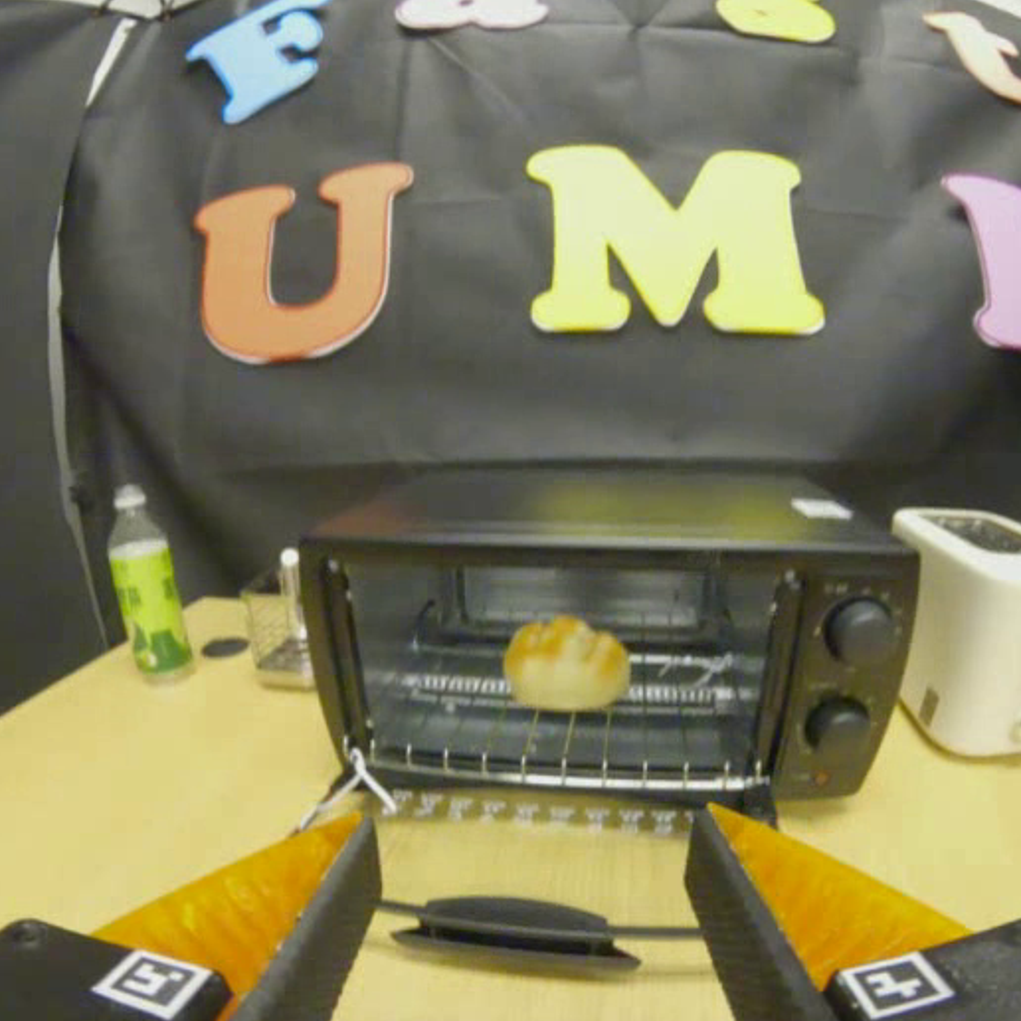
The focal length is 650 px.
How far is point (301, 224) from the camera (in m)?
0.669
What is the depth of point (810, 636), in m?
0.297
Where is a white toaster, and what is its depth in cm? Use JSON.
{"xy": [1010, 586], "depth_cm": 32.6}
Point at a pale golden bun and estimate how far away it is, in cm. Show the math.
Location: (562, 655)
Edge pixels: (505, 663), (628, 663)
Apparent size = 628 - 505 = 123 px
Real size: about 6.8 cm
Depth = focal length * real size / apparent size = 650 * 6.8 / 123 = 35.9 cm
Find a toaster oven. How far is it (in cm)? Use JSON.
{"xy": [729, 570], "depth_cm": 30.0}
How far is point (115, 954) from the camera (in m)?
0.065
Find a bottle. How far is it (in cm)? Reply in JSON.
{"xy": [139, 551], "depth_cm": 47.9}
